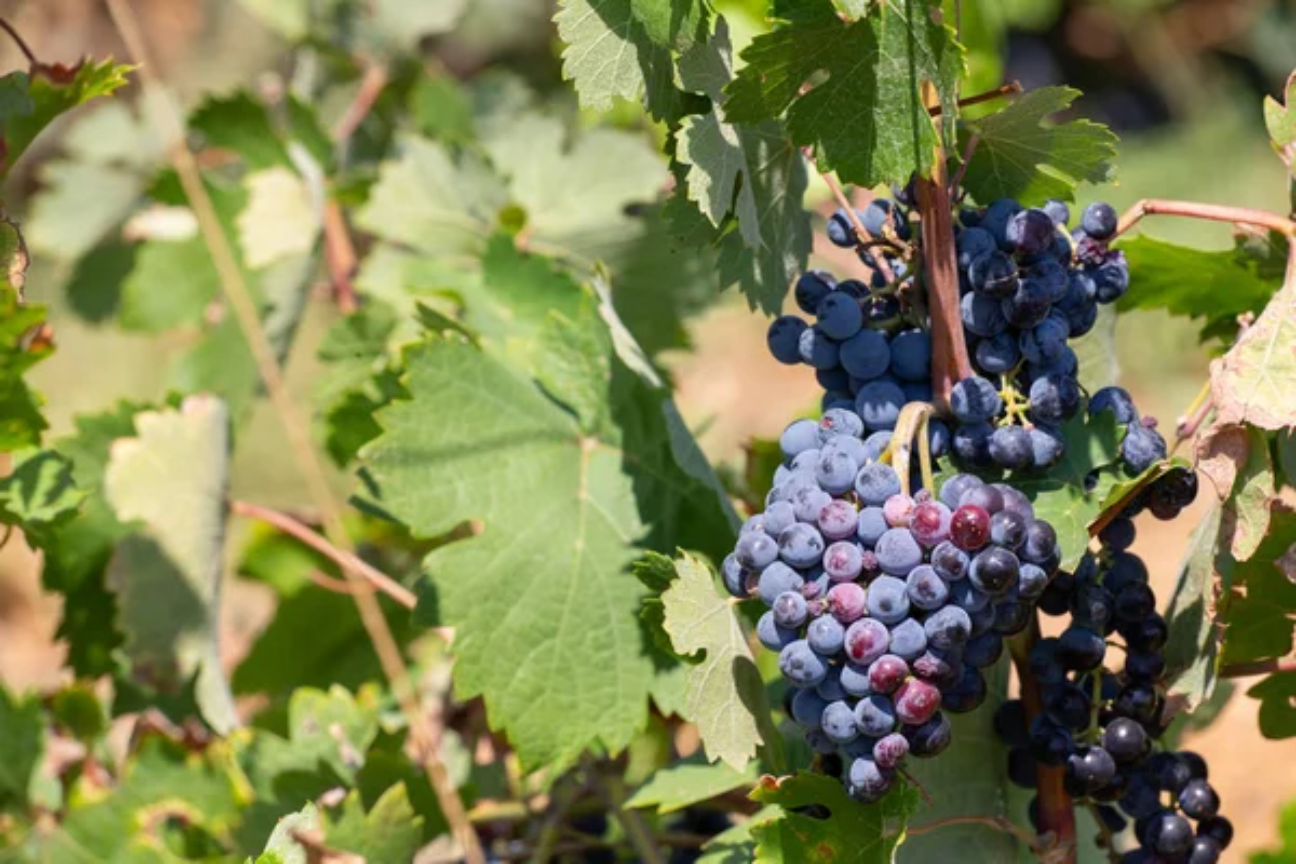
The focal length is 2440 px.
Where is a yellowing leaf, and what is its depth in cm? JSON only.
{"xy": [173, 547], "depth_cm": 94.6}
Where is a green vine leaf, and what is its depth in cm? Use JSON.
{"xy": [560, 484], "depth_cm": 86.3}
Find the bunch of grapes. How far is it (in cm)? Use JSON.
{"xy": [886, 595], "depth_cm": 68.7}
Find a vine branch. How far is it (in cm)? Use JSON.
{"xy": [942, 284], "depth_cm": 71.6}
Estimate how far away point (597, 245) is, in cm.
104.9
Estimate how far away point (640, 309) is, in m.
1.031
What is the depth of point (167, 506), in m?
0.946
